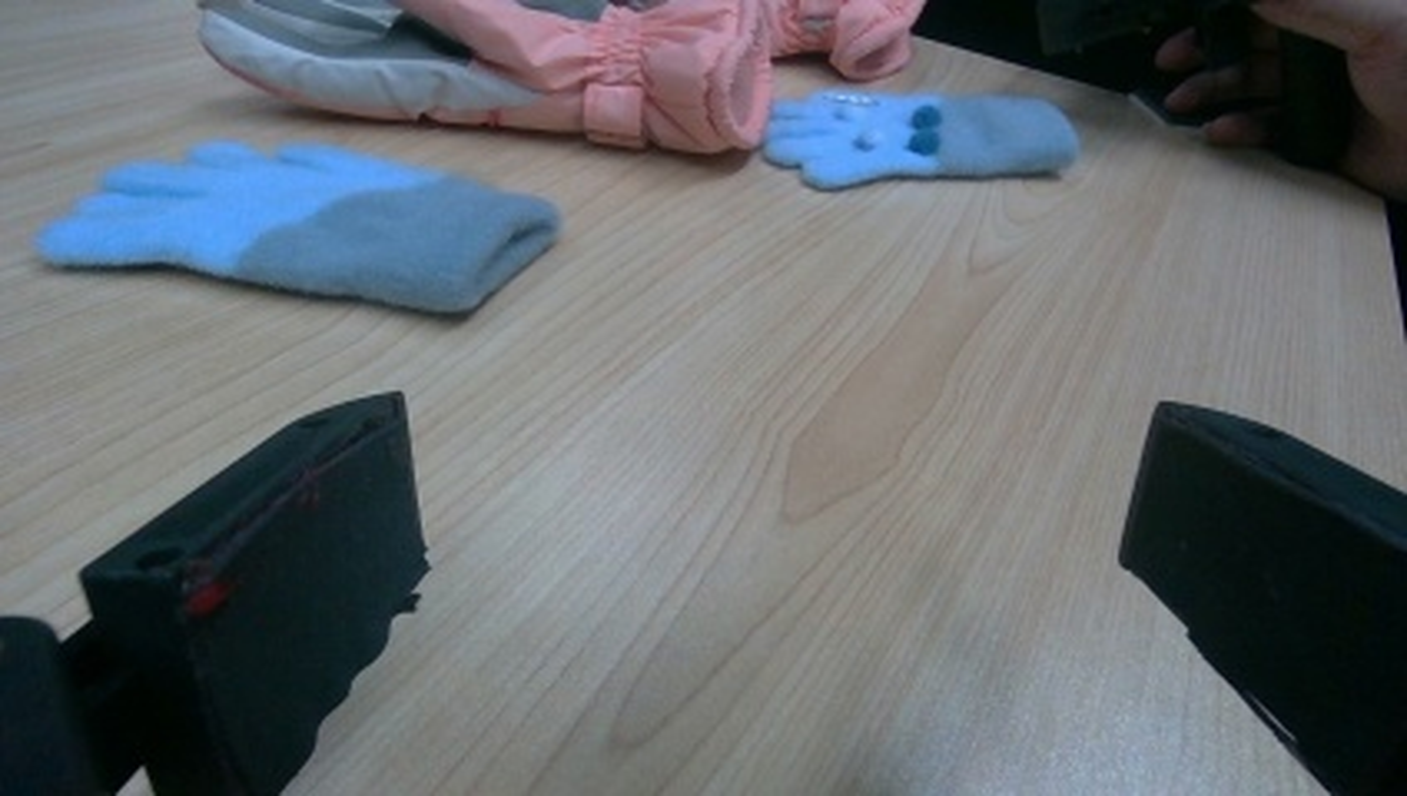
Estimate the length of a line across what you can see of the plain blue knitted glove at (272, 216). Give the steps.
Physical size ≈ 13.5 cm
Edges: (94, 194), (542, 250)
Apparent size = √((542 - 94)² + (250 - 194)²) = 451 px
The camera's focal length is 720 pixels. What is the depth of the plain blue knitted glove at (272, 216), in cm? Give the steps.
Distance from the camera = focal length × physical size / apparent size = 720 × 13.5 / 451 = 21.6 cm
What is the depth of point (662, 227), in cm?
24.1
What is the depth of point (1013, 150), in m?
0.29
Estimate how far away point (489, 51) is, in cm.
25.4
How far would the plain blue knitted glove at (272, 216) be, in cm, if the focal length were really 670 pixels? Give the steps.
Distance from the camera = focal length × physical size / apparent size = 670 × 13.5 / 451 = 20.1 cm
